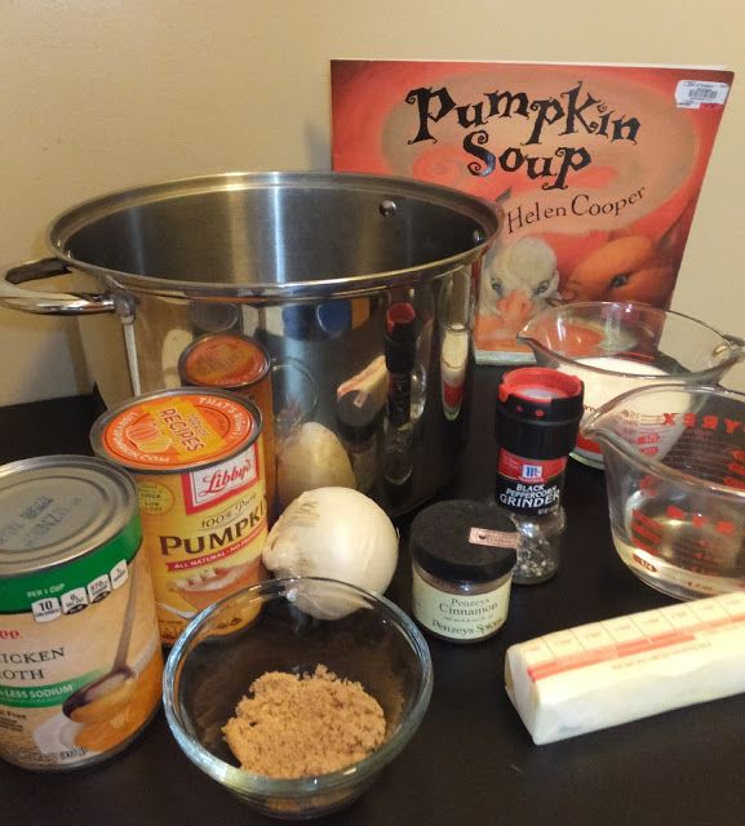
Operator: Quick one: depth of the spice jar near (x=462, y=569) (millimetres)? A rough figure will do. Leave out the unit.
Robot: 583
Operator: Give me the width of the white onion near (x=333, y=543), please. Answer in millimetres. A rough figure will do. Leave out the unit.
Robot: 65
Operator: How wide must the gripper open to fit around the glass mixing bowl near (x=293, y=649) (millimetres)? A rough figure will do. Leave out the unit.
Robot: 114
Operator: Determine whether the book cover near (x=544, y=169) is narrower than 600 mm. Write 1 for yes and 0 for no.
Robot: 1
